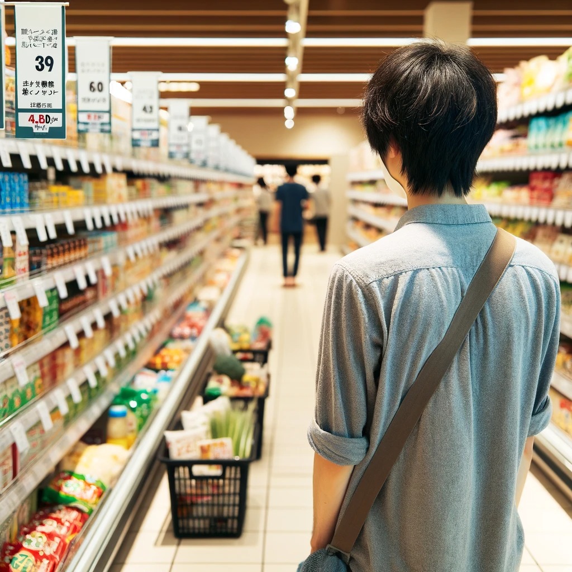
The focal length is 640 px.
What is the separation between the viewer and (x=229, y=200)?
12359mm

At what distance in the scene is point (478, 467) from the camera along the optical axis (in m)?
1.35

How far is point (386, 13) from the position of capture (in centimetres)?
659

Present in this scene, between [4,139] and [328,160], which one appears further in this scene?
[328,160]

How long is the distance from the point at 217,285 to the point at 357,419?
7.15m

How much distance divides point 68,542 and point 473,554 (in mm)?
1601

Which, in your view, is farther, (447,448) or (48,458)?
(48,458)

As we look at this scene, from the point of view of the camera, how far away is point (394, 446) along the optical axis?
4.21ft

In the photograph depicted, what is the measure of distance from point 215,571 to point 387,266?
2.06 meters

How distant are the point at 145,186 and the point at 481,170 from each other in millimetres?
2711

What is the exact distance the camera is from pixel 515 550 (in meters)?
1.48

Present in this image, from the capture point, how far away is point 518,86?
4625mm

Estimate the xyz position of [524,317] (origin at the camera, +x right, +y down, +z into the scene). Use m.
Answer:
(0.48, 0.06, 1.29)

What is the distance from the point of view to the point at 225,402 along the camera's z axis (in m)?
3.72

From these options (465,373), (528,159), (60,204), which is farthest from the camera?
(528,159)

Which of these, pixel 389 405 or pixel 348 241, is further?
pixel 348 241

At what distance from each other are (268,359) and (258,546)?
3.34 m

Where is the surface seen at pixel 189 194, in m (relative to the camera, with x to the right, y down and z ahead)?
(-1.03, -0.97, 6.79)

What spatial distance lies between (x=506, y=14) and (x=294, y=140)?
1107cm

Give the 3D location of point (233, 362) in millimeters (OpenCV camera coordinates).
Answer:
(-343, 496, 4152)

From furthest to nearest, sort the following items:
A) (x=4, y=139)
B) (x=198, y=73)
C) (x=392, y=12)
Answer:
1. (x=198, y=73)
2. (x=392, y=12)
3. (x=4, y=139)

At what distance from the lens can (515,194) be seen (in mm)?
4594

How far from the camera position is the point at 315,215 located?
52.9ft
